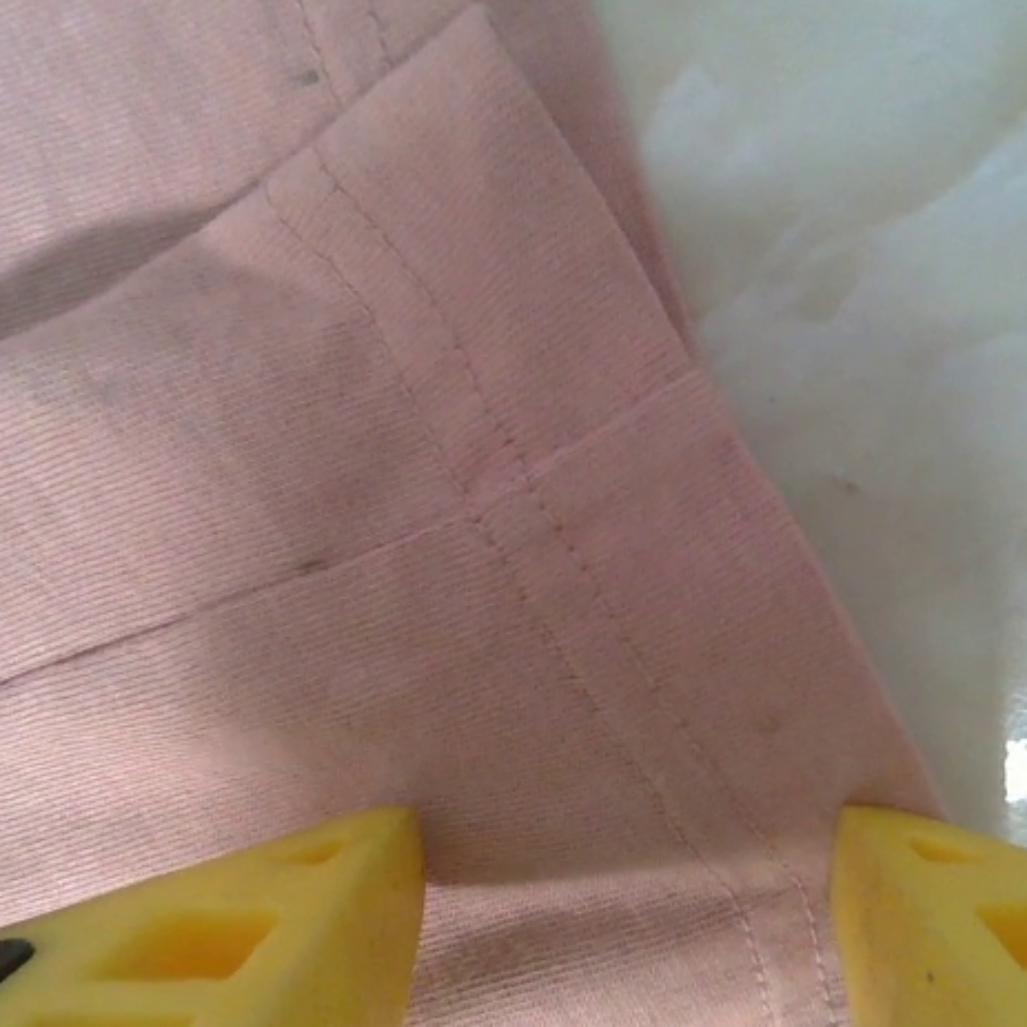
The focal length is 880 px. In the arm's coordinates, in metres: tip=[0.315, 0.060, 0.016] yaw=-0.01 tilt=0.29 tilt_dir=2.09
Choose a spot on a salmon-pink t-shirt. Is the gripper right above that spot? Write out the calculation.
Salmon-pink t-shirt: at (311, 491)
Going straight down, the gripper lands at: (634, 824)
Offset right in the image ≈ -0.034 m
Offset up in the image ≈ 0.038 m
Image right, in the arm's axes = (cos(yaw), sin(yaw)) = (cos(-0.01), sin(-0.01)) = (1.000, -0.010)
Image up, in the arm's axes = (-sin(yaw), cos(yaw)) = (0.010, 1.000)
Move = offset right × image right + offset up × image up = -0.034 × (1.000, -0.010) + 0.038 × (0.010, 1.000) = (-0.034, 0.038) m
Goal = tip + move = (0.315, 0.060) + (-0.034, 0.038) = (0.281, 0.098) m
Distance to move = √((-0.034)² + 0.038²) = 0.051 m
Lined up (within 0.02 m)? 0.051 ≥ 0.02, so no
